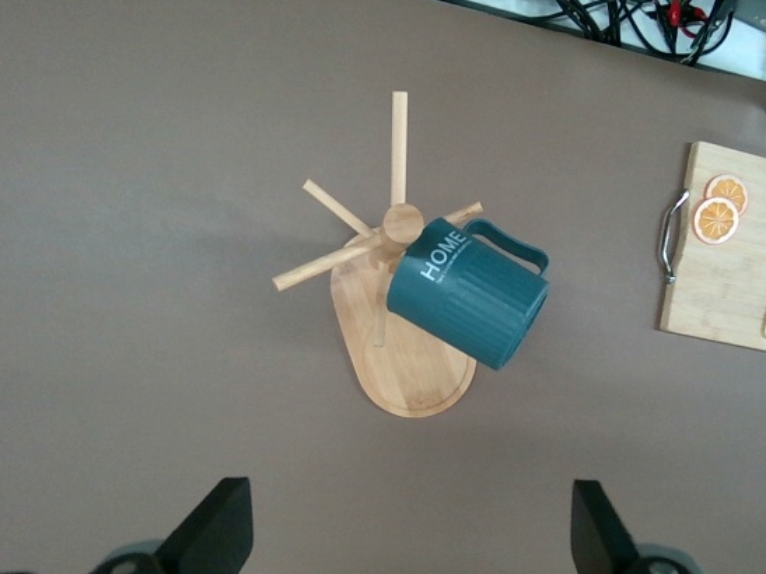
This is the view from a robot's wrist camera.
| sideways offset of the cup at 458,287 from fingertips (millimetres; use signs: + is left) | -19 |
| Wrist image vertical direction from the gripper's centerline for the cup at 458,287 | up |
| the cup at 458,287 distance along gripper axis (millimetres) | 215 |
